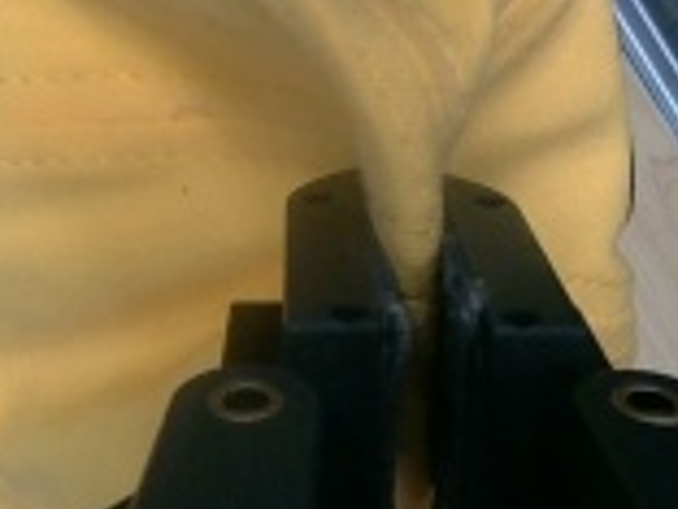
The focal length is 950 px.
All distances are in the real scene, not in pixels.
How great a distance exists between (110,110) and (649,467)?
0.086 m

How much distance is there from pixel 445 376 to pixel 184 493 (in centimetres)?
3.3

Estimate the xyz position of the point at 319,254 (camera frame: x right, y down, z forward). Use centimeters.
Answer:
(-0.2, 0.0, 9.1)

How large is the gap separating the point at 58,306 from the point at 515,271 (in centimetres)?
8.1

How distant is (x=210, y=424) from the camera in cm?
6.9

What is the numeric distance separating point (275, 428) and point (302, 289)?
18 mm

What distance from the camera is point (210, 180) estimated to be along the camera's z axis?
130 mm

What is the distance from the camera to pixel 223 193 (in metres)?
0.131

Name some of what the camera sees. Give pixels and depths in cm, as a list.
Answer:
- yellow cloth (419,263): 9.7 cm

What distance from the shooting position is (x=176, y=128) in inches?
4.98

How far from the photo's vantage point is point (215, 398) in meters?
0.073

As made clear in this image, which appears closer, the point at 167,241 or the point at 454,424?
the point at 454,424

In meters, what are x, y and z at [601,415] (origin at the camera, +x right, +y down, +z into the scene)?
(0.020, 0.012, 0.072)

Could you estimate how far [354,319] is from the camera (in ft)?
0.266

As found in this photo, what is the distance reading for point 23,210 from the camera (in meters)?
0.133

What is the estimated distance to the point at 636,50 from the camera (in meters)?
1.316
